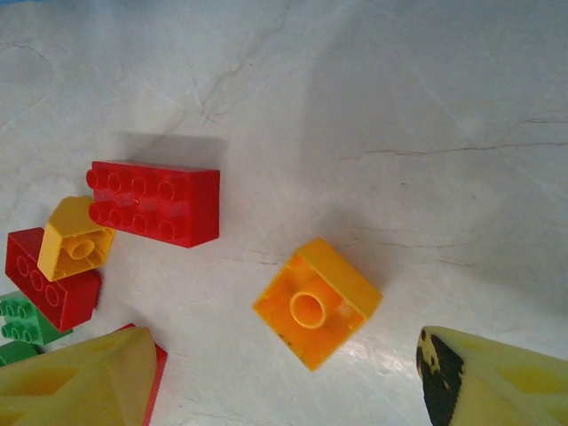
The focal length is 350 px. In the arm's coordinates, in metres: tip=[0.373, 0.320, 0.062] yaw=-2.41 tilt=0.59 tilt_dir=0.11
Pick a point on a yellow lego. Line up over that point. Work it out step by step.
Yellow lego: at (318, 301)
Spot straight below the gripper: (323, 309)
Gap right in the image ≈ -0.001 m
Gap up in the image ≈ 0.003 m
Image right, in the arm's axes = (cos(yaw), sin(yaw)) = (cos(-2.41), sin(-2.41)) = (-0.744, -0.668)
Image up, in the arm's axes = (-sin(yaw), cos(yaw)) = (0.668, -0.744)
Move = gap right × image right + gap up × image up = -0.001 × (-0.744, -0.668) + 0.003 × (0.668, -0.744) = (0.003, -0.002) m
Goal = tip + move = (0.373, 0.320) + (0.003, -0.002) = (0.376, 0.318) m
Length of the move = √(0.003² + (-0.002)²) = 0.004 m
Lined up already (within 0.02 m)? 0.004 < 0.02, so yes
